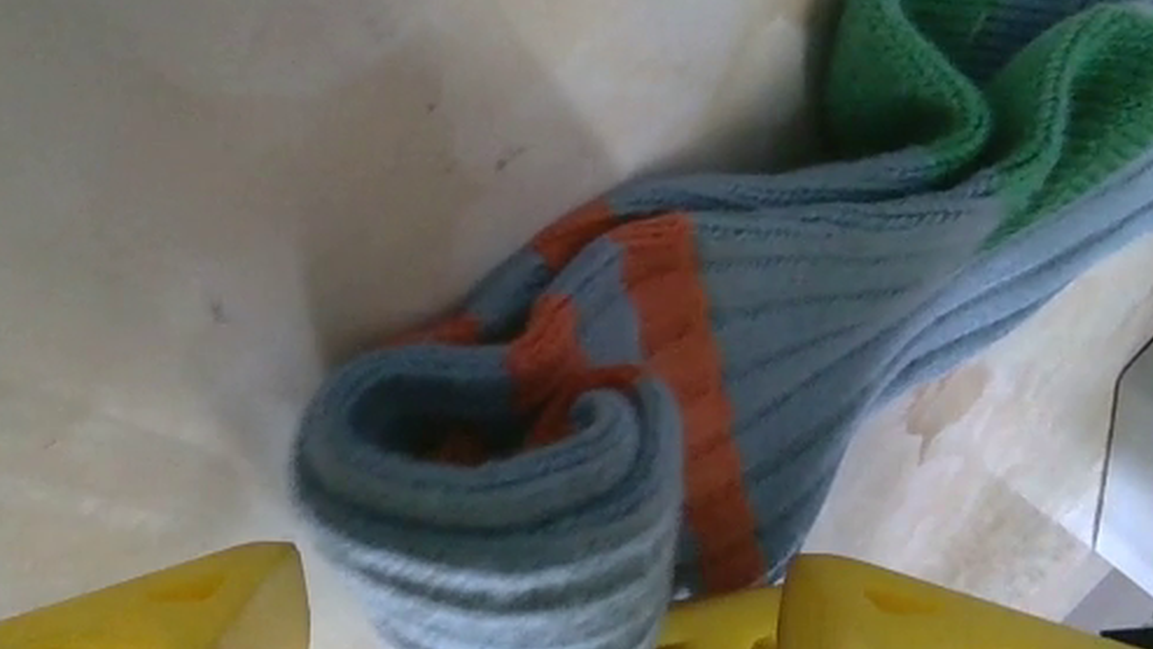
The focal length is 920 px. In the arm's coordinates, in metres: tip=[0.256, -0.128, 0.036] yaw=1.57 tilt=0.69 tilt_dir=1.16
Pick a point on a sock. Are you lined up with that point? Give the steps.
Sock: pixel (612, 440)
Spot straight below the gripper: (422, 442)
Error right in the picture ≈ 0.009 m
Error up in the picture ≈ 0.017 m
Picture right, in the arm's axes = (cos(yaw), sin(yaw)) = (cos(1.57), sin(1.57)) = (0.001, 1.000)
Picture up, in the arm's axes = (-sin(yaw), cos(yaw)) = (-1.000, 0.001)
Move = error right * picture right + error up * picture up = 0.009 * (0.001, 1.000) + 0.017 * (-1.000, 0.001) = (-0.017, 0.009) m
New position = tip + move = (0.256, -0.128) + (-0.017, 0.009) = (0.239, -0.119) m
Length of the move = sqrt((-0.017)^2 + 0.009^2) = 0.019 m
Lined up (within 0.02 m)? 0.019 < 0.02, so yes
